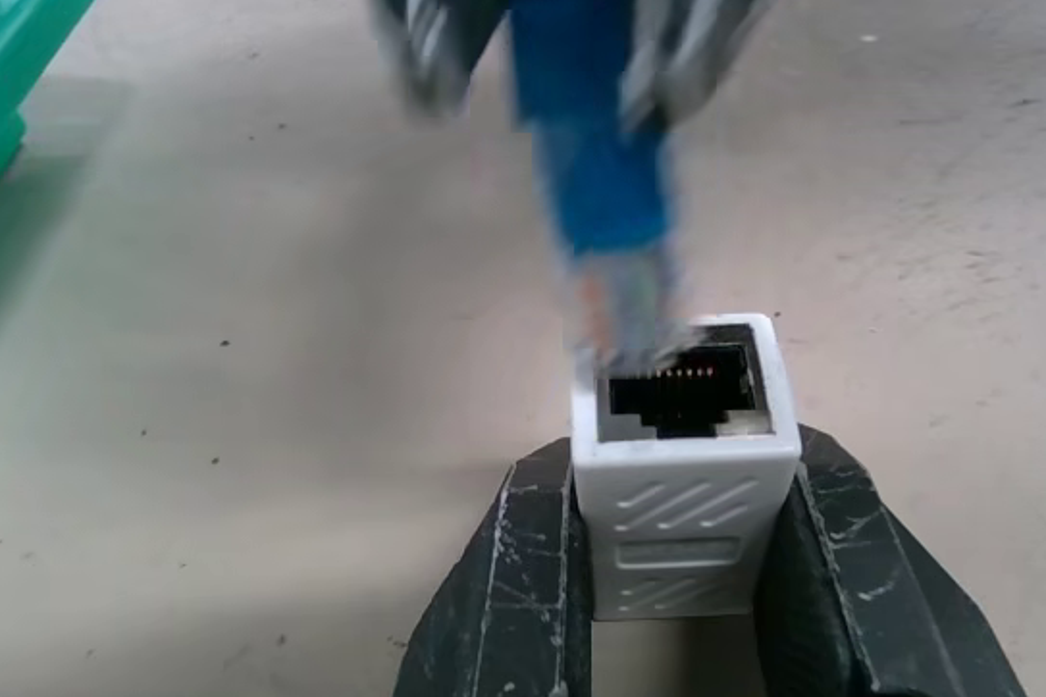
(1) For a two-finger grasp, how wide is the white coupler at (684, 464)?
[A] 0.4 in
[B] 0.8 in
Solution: B
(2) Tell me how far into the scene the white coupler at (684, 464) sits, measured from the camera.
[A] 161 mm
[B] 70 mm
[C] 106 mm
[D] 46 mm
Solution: B
